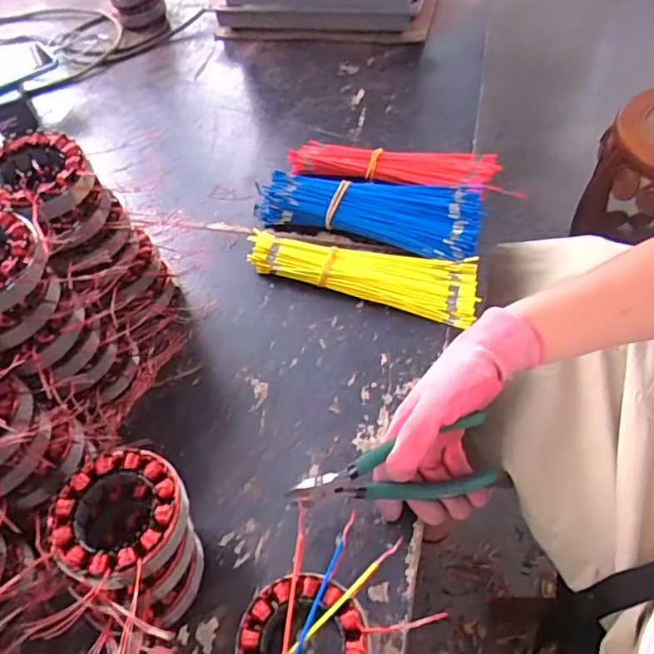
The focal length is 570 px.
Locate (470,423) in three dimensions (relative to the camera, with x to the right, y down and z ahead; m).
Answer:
(0.100, 0.067, 0.398)

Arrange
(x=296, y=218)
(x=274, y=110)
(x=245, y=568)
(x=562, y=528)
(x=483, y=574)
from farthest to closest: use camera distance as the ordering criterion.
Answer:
(x=483, y=574)
(x=274, y=110)
(x=296, y=218)
(x=562, y=528)
(x=245, y=568)

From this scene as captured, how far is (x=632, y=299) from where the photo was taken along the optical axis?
41.1 cm

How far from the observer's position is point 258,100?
825 millimetres

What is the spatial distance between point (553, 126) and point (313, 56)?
1118 millimetres

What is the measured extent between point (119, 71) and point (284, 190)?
45.7 cm

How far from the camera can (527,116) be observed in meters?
1.68

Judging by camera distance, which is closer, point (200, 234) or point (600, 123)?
point (200, 234)

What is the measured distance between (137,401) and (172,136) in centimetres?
41.5

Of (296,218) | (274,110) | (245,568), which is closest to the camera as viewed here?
(245,568)

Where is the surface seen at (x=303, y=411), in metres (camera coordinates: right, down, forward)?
(-0.021, 0.076, 0.516)

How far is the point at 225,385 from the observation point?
544mm

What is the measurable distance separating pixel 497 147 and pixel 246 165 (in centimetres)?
109.2

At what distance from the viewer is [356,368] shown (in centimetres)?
53.5

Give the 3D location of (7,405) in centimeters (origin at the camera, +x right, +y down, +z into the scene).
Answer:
(-22.7, 5.6, 40.6)

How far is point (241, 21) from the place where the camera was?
0.92 meters

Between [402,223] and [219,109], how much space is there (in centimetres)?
38.1

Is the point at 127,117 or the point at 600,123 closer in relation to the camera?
the point at 127,117

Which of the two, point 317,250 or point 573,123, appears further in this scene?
point 573,123

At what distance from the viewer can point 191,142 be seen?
30.49 inches

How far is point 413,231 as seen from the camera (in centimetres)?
60.3

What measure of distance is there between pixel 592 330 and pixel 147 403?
0.39m

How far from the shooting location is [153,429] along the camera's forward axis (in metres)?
0.52
